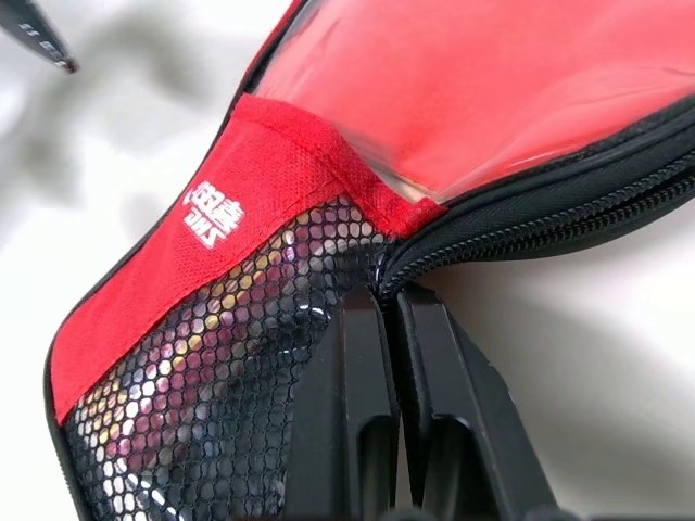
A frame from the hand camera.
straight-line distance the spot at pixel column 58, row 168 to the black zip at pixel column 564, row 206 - 262 millimetres
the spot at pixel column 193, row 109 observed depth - 221 millimetres
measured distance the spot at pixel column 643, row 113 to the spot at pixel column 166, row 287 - 124 millimetres
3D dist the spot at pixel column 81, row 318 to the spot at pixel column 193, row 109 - 127 millimetres
